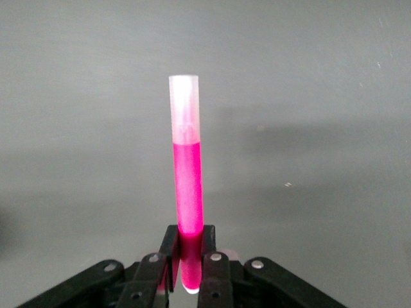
**Measure the marker at (185, 192) for me, longest side.
A) 126mm B) 70mm**
A

**the marker at (185, 192) how wide
A) 16mm B) 33mm**
A

